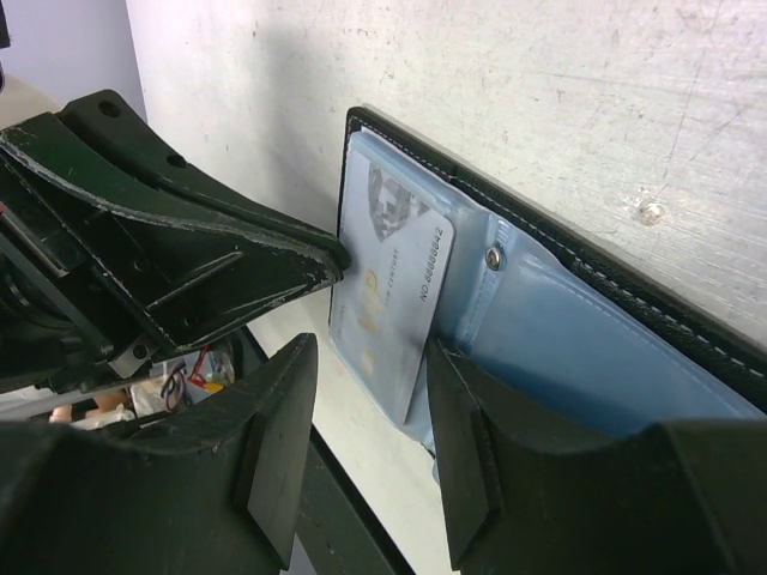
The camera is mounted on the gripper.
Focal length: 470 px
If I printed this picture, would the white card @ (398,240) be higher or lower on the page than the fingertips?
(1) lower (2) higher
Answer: (2) higher
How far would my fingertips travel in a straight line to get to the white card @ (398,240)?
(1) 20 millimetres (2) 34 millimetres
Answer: (2) 34 millimetres
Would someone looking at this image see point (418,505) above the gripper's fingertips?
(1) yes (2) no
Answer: (2) no
